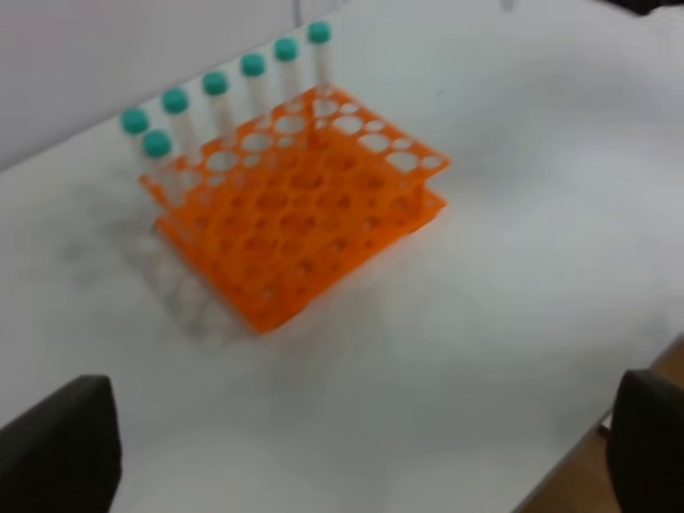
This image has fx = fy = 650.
<question>Depth-wise, which is further back, the spot at pixel (33, 431) or the spot at pixel (156, 246)?</question>
<answer>the spot at pixel (156, 246)</answer>
<question>Is it the spot at pixel (260, 486) or the spot at pixel (92, 219) that's farther from the camera?</question>
<answer>the spot at pixel (92, 219)</answer>
<question>Okay, the spot at pixel (164, 49) versus the spot at pixel (620, 437): which one's closer to the camera?</question>
<answer>the spot at pixel (620, 437)</answer>
<question>Report the depth value at the spot at pixel (253, 447).</question>
<answer>~394 mm</answer>
<question>Judging from the image, how far is the spot at pixel (92, 219) from the spot at pixel (260, 486)?</question>
<answer>~283 mm</answer>
<question>If you stretched a string from the spot at pixel (164, 49) straight to the spot at pixel (253, 447), how long would it be?</question>
<answer>~446 mm</answer>
<question>Using depth, how far is the spot at pixel (33, 431) from the spot at pixel (620, 437)?</question>
<answer>~99 mm</answer>
